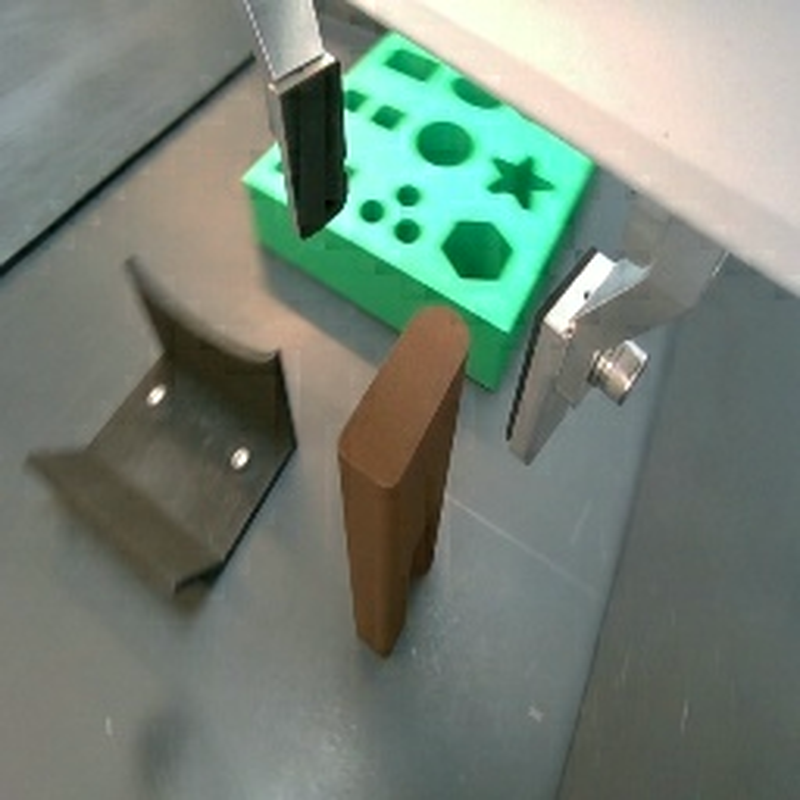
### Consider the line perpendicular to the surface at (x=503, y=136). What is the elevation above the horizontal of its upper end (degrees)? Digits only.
89

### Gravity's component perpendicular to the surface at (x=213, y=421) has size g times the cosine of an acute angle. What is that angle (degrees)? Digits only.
1

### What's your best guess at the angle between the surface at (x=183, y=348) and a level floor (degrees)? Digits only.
89

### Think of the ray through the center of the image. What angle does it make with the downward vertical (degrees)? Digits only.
36

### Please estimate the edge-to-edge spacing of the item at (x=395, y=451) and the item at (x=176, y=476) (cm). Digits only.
8

